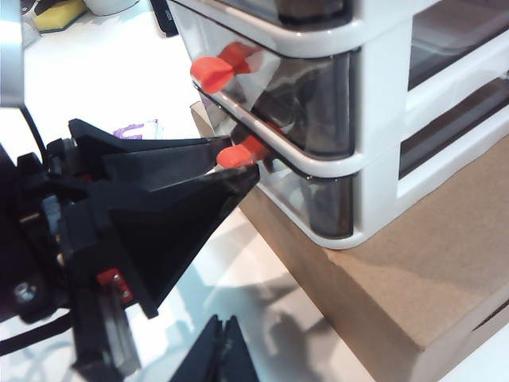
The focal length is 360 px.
jaw tip to the cardboard box @ (414, 298) distance: 9.5 centimeters
